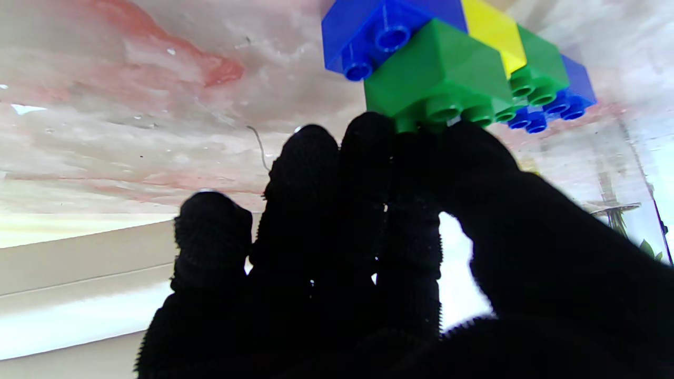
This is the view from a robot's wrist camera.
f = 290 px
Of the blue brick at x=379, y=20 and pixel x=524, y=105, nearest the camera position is the blue brick at x=379, y=20.
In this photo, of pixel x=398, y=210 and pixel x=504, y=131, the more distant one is pixel x=504, y=131.
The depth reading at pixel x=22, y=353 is 32.3 centimeters.
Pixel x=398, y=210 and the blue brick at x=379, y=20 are 6.6 centimeters apart.
